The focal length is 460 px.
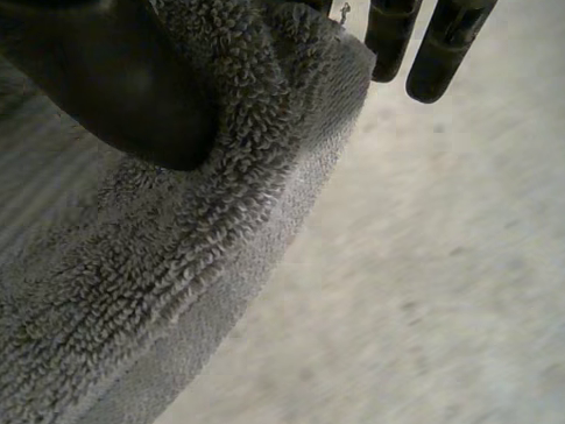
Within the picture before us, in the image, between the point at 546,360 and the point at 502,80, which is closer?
the point at 546,360

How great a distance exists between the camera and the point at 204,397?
547 millimetres

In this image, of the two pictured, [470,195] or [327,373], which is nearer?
[327,373]

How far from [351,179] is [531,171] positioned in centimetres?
34.9

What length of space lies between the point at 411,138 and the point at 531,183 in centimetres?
22.8

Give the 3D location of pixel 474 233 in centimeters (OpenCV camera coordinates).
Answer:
(30.3, 3.4, 75.5)

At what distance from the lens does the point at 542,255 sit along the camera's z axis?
775 mm

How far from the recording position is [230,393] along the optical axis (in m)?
0.562

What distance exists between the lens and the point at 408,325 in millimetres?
669

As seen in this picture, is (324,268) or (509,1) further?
(509,1)

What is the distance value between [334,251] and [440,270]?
0.172 metres

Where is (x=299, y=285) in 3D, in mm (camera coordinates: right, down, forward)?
(23, 101, 636)

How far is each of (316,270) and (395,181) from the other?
20.8 cm

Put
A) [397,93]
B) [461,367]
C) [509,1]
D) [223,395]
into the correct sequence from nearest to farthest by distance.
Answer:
[223,395]
[461,367]
[397,93]
[509,1]

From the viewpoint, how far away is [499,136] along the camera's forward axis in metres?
0.844

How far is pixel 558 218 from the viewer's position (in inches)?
31.90

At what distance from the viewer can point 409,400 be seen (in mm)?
633

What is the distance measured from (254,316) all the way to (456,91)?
0.560 m

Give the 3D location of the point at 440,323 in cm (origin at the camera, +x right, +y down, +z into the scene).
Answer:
(22.7, 16.0, 68.5)

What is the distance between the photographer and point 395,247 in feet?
2.314

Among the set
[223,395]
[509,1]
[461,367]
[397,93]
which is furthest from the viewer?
[509,1]

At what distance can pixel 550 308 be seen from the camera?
74.4cm

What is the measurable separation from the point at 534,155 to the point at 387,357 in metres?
0.472
